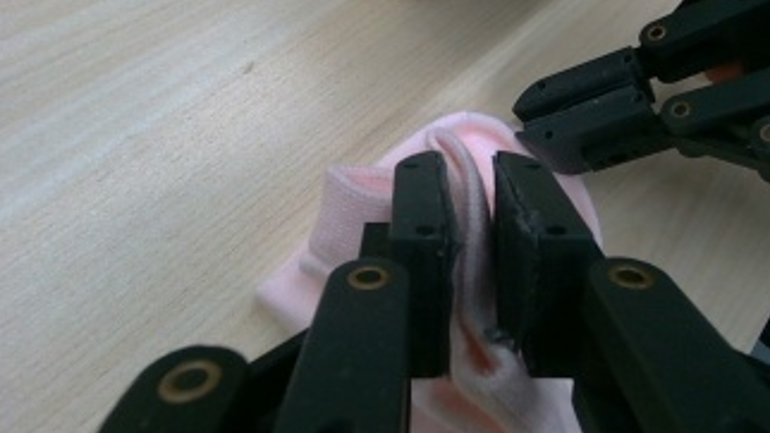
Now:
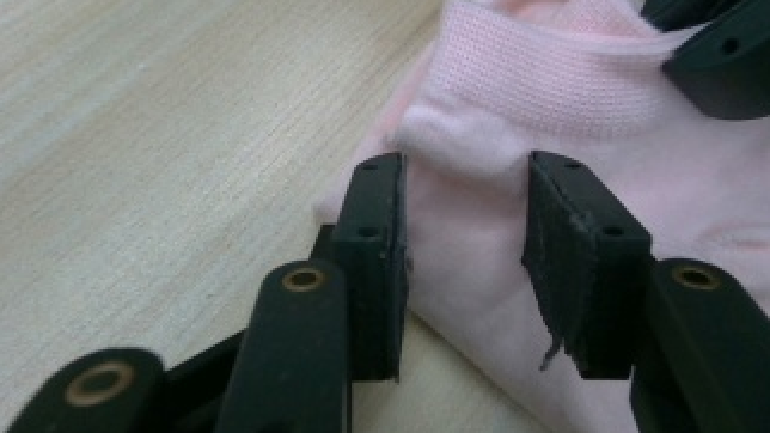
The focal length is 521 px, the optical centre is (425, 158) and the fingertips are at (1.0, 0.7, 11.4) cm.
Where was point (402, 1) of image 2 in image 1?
[367, 99]
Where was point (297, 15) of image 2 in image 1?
[273, 101]
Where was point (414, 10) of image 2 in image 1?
[376, 110]
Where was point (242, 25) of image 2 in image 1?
[223, 104]
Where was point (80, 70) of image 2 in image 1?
[70, 130]
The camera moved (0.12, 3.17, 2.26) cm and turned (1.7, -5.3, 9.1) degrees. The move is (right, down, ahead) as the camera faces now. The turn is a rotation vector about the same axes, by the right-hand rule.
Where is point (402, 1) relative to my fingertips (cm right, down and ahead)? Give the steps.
Match in image 1: (367, 99)
Lens distortion: small
With the camera's turn undone = (367, 99) rotated by (-1.7, 5.3, -9.1) degrees = (408, 121)
Disparity in y = 121 - 1 = 120 px
Pixels from centre = 121 - 158 = -37 px
Depth = (focal length * move down - pixels from centre * move ahead) / disparity = (521 * 3.17 - (-37) * 2.26) / 120 = (1651.57 - (-83.62)) / 120 = 1735.19 / 120 = 14.5 cm
Right of the camera = (x - centre x) * depth / focal length = (402 - 425) * 14.5 / 521 = -0.6 cm
Down from the camera = (y - centre y) * depth / focal length = (1 - 158) * 14.5 / 521 = -4.4 cm
From the fingertips = (right, down, depth) - fingertips = (-0.6, -4.4, 14.5) - (1.0, 0.7, 11.4) = (-1.6, -5.1, 3.1) cm
Between the fingers? no
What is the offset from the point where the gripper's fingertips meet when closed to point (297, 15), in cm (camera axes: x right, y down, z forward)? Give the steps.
Match in image 1: (273, 101)
Lens distortion: small
With the camera's turn undone = (273, 101) rotated by (-1.7, 5.3, -9.1) degrees = (318, 138)
Disparity in y = 138 - 15 = 123 px
Pixels from centre = 138 - 158 = -20 px
Depth = (focal length * move down - pixels from centre * move ahead) / disparity = (521 * 3.17 - (-20) * 2.26) / 123 = (1651.57 - (-45.2)) / 123 = 1696.77 / 123 = 13.8 cm
Right of the camera = (x - centre x) * depth / focal length = (297 - 425) * 13.8 / 521 = -3.4 cm
Down from the camera = (y - centre y) * depth / focal length = (15 - 158) * 13.8 / 521 = -3.8 cm
From the fingertips = (right, down, depth) - fingertips = (-3.4, -3.8, 13.8) - (1.0, 0.7, 11.4) = (-4.4, -4.5, 2.4) cm
Between the fingers? no
